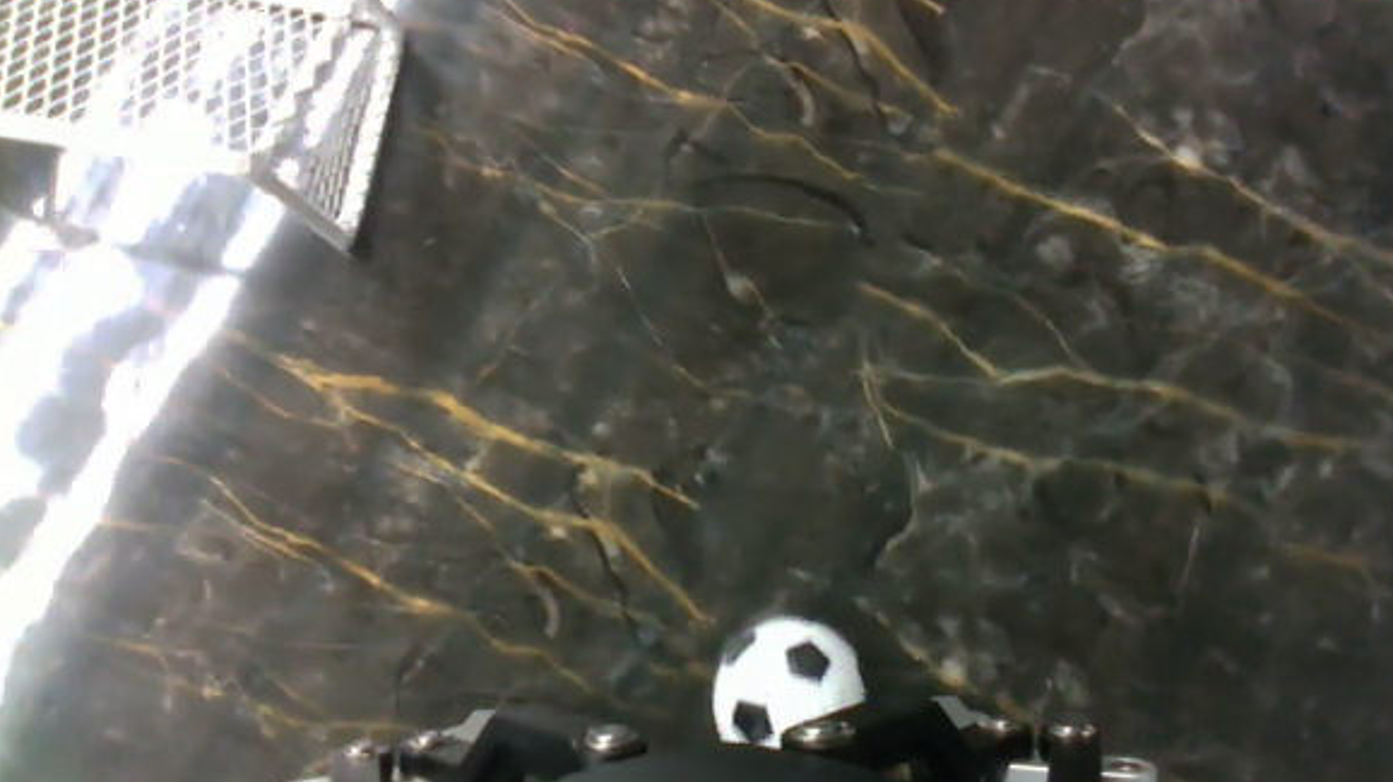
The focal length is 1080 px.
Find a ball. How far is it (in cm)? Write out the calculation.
Location: (787, 672)
Opposite edges: (715, 712), (847, 643)
Size in the image = sqrt((847 - 715)^2 + (712 - 643)^2) = 149 px
True size: about 3.5 cm
Distance from the camera = focal length * true size / size in the image = 1080 * 3.5 / 149 = 25.4 cm
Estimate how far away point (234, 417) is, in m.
0.276
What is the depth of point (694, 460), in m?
0.274
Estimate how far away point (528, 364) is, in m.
0.278
